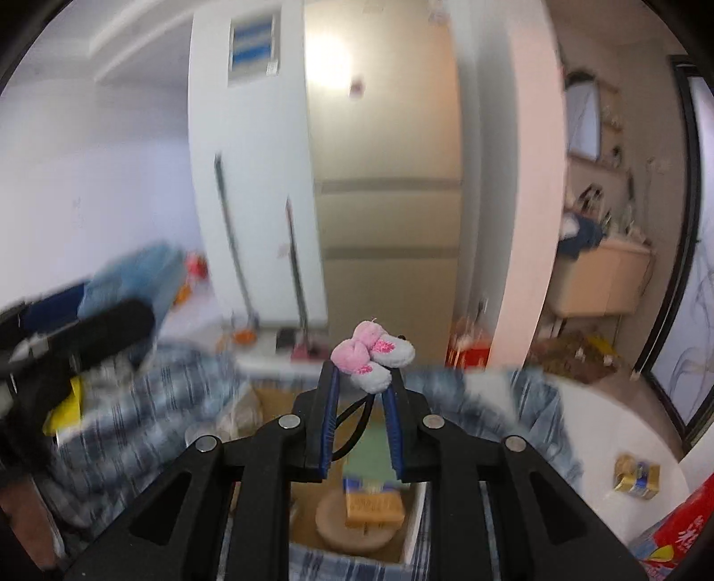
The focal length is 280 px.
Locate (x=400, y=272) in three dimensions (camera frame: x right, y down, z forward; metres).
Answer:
(0.163, -0.094, 1.001)

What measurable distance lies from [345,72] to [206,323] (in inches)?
76.54

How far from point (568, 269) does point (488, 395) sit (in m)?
1.038

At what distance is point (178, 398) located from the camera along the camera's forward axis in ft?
1.076

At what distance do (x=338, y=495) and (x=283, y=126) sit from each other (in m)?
1.542

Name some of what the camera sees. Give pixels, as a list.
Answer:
- blue plaid cloth (133,424)
- gold packet (635,468)
- wipes (133,277)

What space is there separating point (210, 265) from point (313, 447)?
1.873 meters

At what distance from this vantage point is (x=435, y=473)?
0.065 m

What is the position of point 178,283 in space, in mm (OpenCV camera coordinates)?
(-73, -6, 97)

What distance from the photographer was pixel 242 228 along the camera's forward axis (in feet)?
4.973

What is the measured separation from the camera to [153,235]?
2.331 m

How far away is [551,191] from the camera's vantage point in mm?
840

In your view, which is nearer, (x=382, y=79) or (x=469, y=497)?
(x=469, y=497)

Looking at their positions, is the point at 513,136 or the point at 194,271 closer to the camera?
the point at 513,136

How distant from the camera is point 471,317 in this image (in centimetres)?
149.4

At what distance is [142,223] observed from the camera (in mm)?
2151

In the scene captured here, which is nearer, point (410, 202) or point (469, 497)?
point (469, 497)

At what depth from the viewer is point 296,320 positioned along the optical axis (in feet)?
5.858
